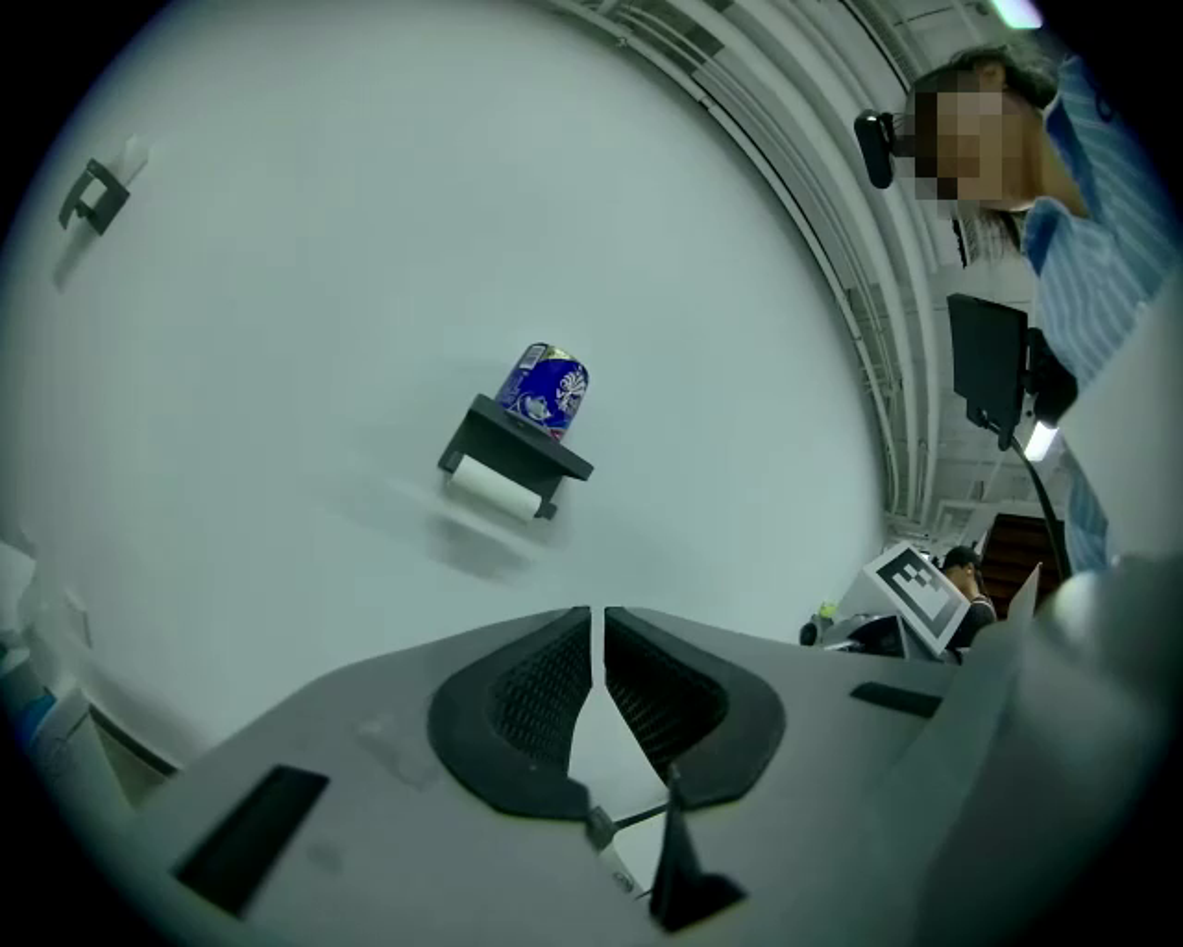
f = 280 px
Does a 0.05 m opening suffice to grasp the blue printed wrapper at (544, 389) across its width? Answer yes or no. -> No
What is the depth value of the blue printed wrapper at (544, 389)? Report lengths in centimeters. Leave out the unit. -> 30.9
